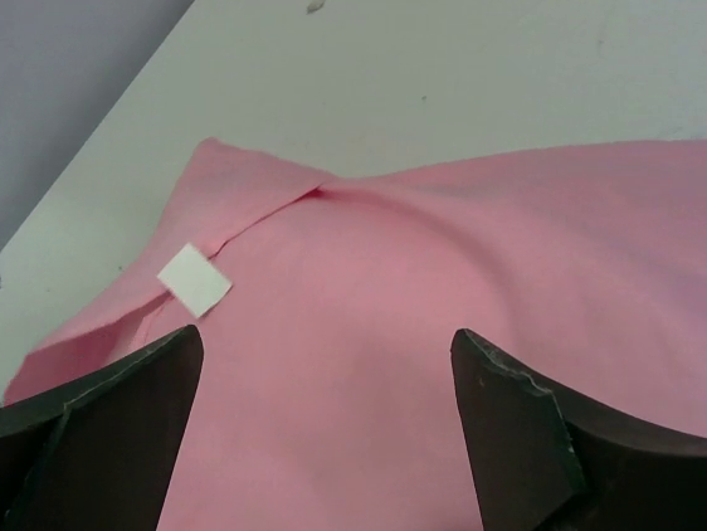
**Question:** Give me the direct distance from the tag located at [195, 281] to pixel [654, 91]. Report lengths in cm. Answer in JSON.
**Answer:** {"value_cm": 42.1}

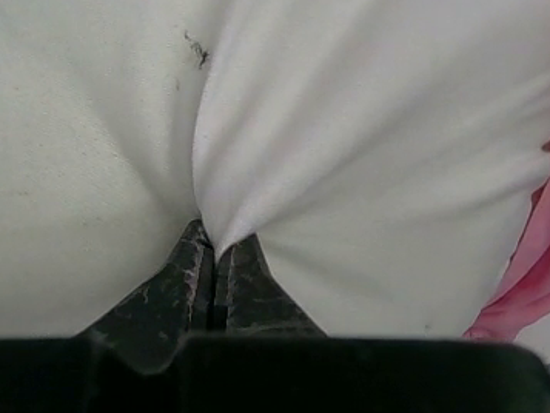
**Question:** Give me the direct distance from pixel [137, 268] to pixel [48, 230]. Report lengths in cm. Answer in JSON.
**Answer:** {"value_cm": 2.5}

